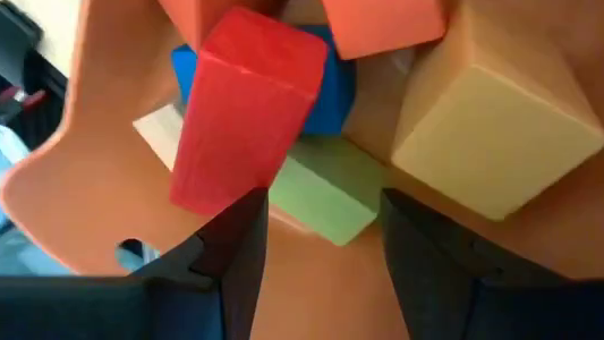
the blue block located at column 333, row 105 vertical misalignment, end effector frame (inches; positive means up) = 1
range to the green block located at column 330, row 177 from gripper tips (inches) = 1
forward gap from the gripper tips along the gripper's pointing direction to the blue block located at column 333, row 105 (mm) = 22
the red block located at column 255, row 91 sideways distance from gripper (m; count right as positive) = -0.02
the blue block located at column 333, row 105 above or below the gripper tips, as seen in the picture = above
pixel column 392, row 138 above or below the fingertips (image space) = above
